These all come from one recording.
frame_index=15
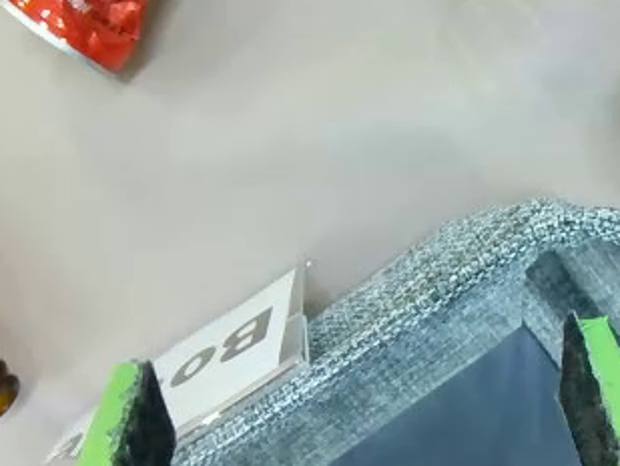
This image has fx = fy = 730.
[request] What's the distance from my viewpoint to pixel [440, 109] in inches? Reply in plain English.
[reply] Depth: 9.6 inches.
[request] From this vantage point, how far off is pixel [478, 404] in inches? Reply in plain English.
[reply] Depth: 9.4 inches.
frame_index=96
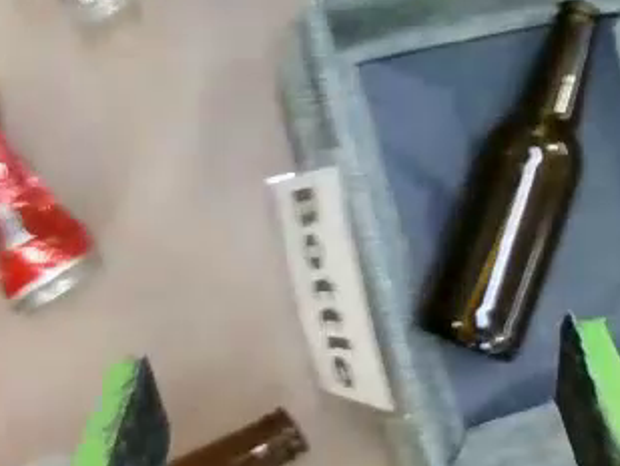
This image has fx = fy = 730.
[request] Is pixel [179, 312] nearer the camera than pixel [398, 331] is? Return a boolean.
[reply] False
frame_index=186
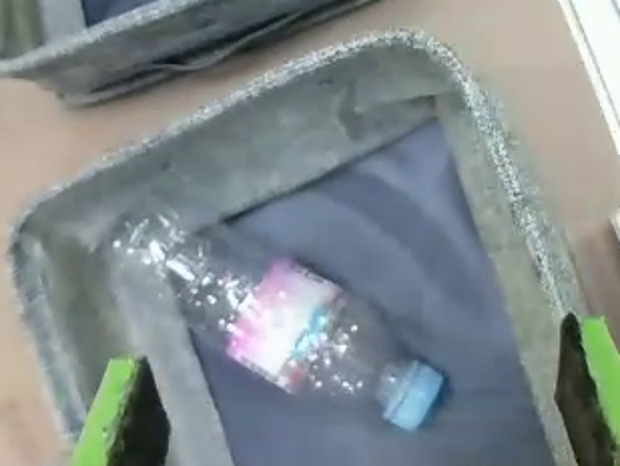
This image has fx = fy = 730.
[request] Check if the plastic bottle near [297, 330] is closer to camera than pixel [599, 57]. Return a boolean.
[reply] True
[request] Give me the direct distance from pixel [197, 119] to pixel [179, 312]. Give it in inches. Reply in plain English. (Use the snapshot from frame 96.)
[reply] Around 3.9 inches.
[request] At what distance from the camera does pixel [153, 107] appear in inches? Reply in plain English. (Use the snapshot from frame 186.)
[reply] Pixel [153, 107] sits about 15.6 inches away.
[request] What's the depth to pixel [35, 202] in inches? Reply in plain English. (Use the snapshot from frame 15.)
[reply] Maybe 10.7 inches.
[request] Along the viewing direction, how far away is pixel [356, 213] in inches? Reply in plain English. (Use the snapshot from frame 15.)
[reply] About 9.8 inches.
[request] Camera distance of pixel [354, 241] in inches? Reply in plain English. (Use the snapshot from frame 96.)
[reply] 12.0 inches, roughly.
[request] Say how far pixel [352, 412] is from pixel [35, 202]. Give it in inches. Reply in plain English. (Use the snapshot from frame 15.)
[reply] Just about 5.7 inches.
